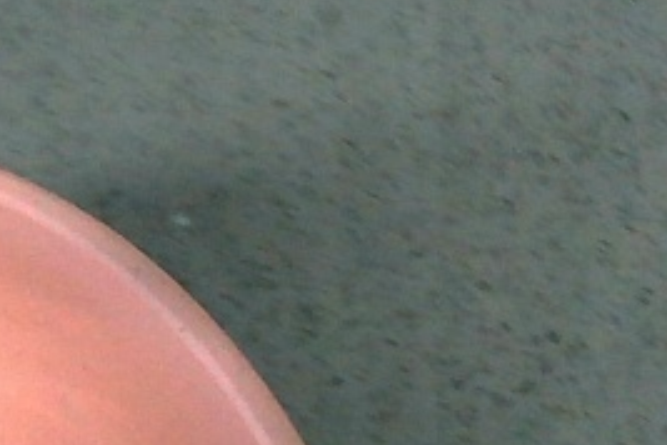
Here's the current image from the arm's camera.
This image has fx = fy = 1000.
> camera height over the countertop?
20.9cm
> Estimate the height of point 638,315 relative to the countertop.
0.0cm
